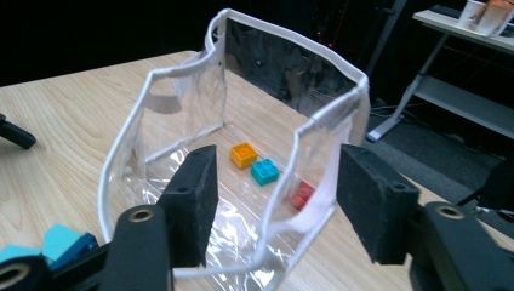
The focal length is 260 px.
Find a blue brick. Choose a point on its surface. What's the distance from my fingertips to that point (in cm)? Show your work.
Where the fingertips would meet: pixel (277, 161), depth ≈ 11.2 cm
Blue brick: pixel (264, 172), depth ≈ 38.2 cm
Ahead = object depth − fingertip depth = 38.2 − 11.2 = 27.0 cm
Right of the fingertips ≈ 0.3 cm
Down from the fingertips ≈ 3.3 cm
Straight-line distance = √(ahead² + right² + down²) = √(27.0² + 0.3² + 3.3²) = 27.2 cm
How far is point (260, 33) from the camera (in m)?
0.33
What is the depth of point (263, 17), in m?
1.64
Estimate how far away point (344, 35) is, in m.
1.96
